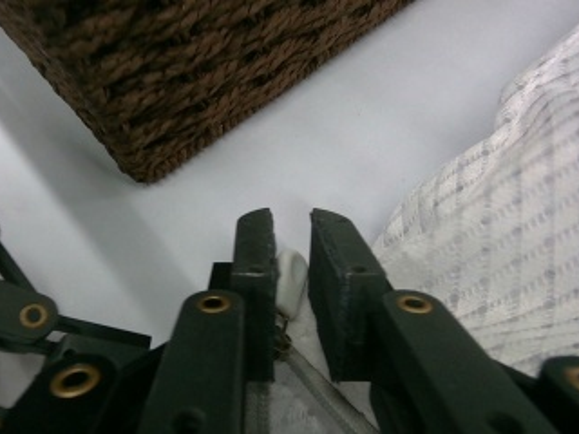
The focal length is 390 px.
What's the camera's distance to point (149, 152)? approximately 12.9 cm
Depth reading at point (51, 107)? approximately 16.3 cm
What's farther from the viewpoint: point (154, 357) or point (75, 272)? point (75, 272)
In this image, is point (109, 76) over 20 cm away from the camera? nope
